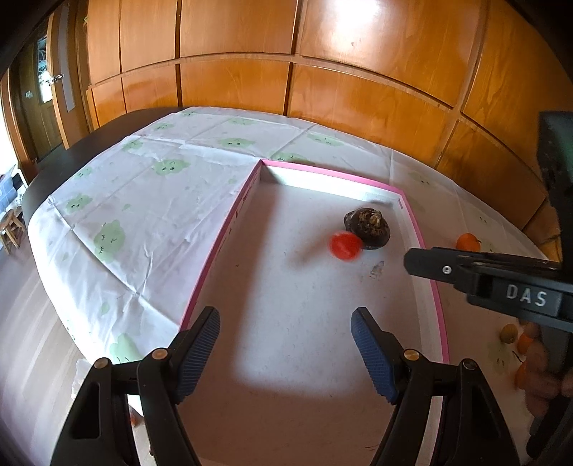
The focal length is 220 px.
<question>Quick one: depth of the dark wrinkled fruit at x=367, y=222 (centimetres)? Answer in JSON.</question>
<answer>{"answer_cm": 20.2}</answer>
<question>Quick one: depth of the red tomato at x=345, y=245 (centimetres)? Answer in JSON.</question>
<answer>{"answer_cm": 18.9}</answer>
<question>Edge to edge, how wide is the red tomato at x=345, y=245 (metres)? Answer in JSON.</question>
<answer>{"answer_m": 0.030}</answer>
